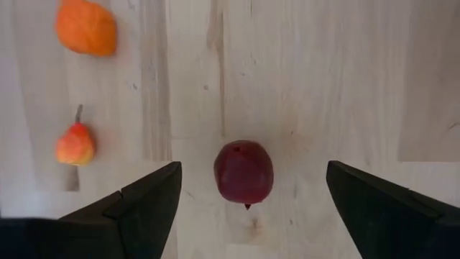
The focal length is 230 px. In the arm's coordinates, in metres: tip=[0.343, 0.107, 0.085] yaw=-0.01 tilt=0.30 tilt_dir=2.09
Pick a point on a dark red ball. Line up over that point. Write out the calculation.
Dark red ball: pixel (243, 171)
Going straight down, the gripper lands at: (258, 147)
Offset right in the image ≈ -0.009 m
Offset up in the image ≈ -0.014 m
Image right, in the arm's axes = (cos(yaw), sin(yaw)) = (cos(-0.01), sin(-0.01)) = (1.000, -0.010)
Image up, in the arm's axes = (-sin(yaw), cos(yaw)) = (0.010, 1.000)
Move = offset right × image right + offset up × image up = -0.009 × (1.000, -0.010) + (-0.014) × (0.010, 1.000) = (-0.009, -0.014) m
Target = tip + move = (0.343, 0.107) + (-0.009, -0.014) = (0.334, 0.093) m
Distance to move = √((-0.009)² + (-0.014)²) = 0.017 m
Already lined up (within 0.02 m)? 0.017 < 0.02, so yes
